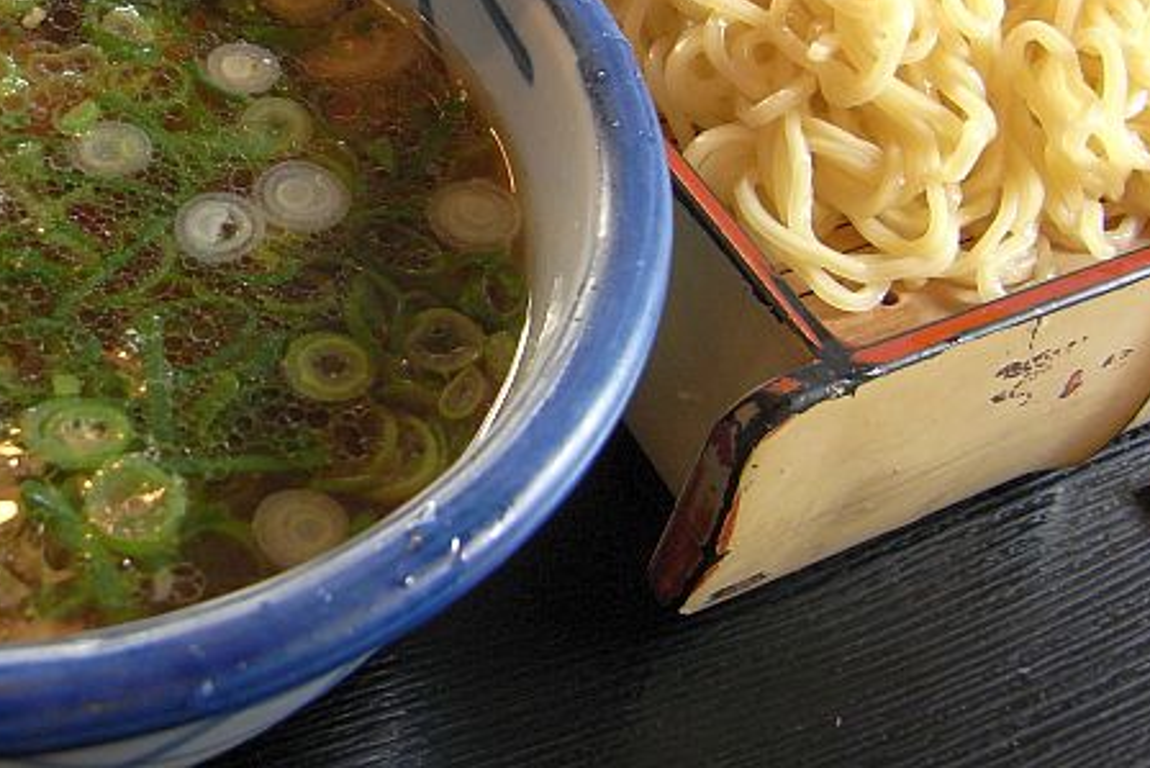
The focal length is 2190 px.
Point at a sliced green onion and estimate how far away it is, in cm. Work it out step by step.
Location: (75, 432)
Opposite edges: (21, 430), (132, 432)
Apparent span = √((132 - 21)² + (432 - 430)²) = 111 px
True span ≈ 1.3 cm
Depth = focal length × true span / apparent span = 2190 × 1.3 / 111 = 25.6 cm
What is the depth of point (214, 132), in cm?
30.1
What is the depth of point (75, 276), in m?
0.276
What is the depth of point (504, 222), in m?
0.288
